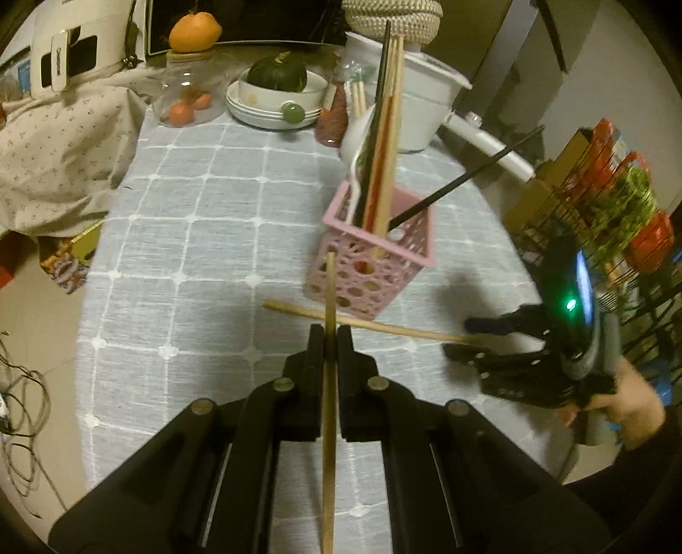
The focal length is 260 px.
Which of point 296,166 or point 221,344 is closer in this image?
point 221,344

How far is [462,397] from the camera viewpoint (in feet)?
0.69

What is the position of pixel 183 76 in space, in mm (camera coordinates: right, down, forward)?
(-221, -289, 270)

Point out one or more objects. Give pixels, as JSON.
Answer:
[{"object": "chopstick", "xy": [328, 426]}]

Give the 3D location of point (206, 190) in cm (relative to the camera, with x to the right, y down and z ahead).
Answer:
(-14.1, -8.8, 26.7)

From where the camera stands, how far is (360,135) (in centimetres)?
16.0

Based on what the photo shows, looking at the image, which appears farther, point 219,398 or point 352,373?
point 219,398

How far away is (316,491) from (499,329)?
222 millimetres

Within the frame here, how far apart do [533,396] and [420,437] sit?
149 mm

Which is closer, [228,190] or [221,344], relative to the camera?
[221,344]

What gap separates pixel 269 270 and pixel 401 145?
32.6 centimetres

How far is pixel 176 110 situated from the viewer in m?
0.30

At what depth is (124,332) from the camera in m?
0.17

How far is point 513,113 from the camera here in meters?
0.55

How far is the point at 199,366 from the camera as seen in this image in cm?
17.4

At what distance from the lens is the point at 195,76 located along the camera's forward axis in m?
0.28

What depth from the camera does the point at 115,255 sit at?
196 millimetres

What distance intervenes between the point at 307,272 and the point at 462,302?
0.18 metres
